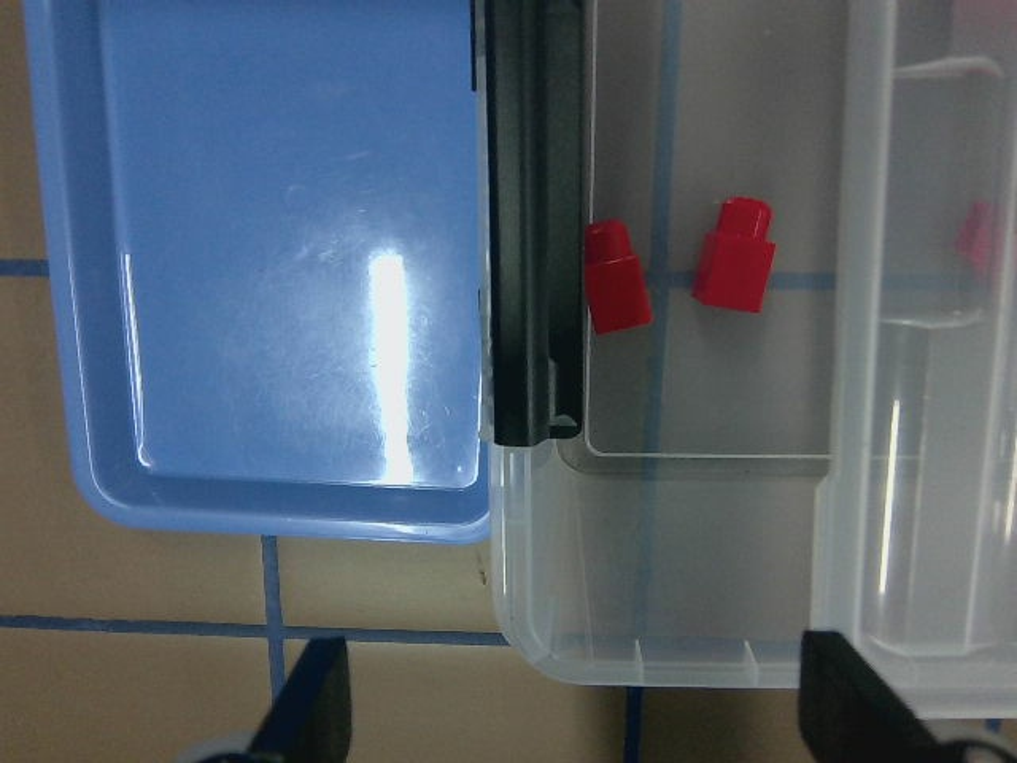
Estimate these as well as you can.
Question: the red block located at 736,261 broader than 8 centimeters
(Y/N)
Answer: N

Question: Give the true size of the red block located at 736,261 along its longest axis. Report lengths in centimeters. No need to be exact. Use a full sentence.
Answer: At full length, the red block located at 736,261 measures close to 6 centimeters.

